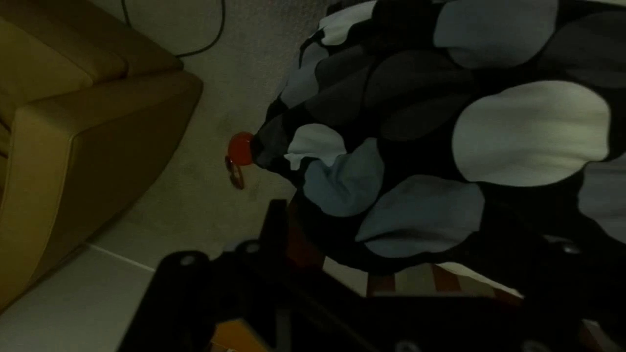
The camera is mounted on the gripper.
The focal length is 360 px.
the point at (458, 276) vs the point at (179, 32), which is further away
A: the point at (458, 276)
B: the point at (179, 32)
B
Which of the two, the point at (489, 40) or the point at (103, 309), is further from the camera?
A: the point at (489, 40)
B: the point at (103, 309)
B
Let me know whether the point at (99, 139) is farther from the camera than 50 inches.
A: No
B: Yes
A
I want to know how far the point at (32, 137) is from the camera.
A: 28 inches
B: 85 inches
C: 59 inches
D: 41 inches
A
